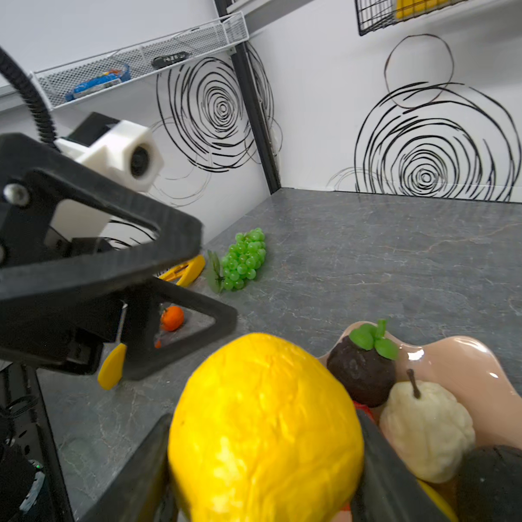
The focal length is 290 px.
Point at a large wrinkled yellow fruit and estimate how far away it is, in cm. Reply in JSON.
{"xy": [264, 420], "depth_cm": 6.7}
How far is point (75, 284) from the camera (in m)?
0.09
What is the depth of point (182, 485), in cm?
6.6
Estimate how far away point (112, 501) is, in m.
0.06
